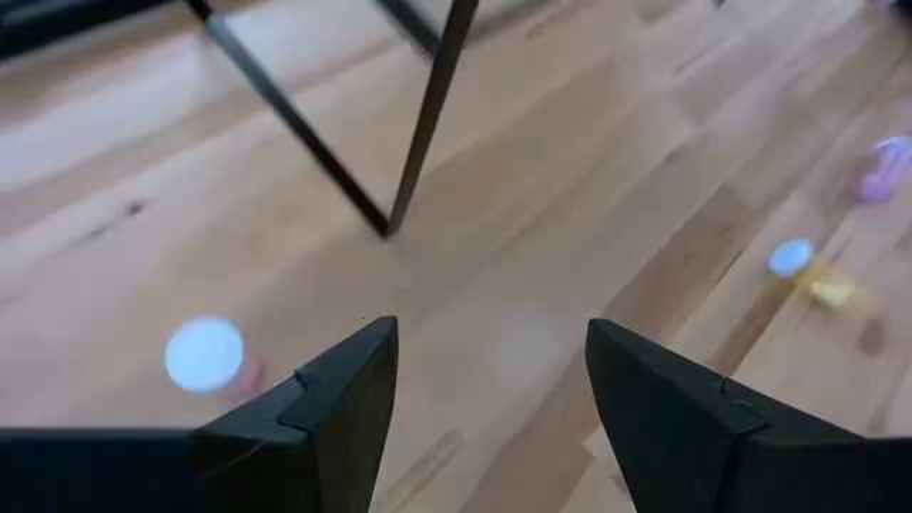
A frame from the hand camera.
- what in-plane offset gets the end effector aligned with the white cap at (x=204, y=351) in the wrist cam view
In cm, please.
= left: 10, then down: 3
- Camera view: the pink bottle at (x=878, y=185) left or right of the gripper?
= right
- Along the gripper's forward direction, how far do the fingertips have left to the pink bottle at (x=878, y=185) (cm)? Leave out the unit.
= 28
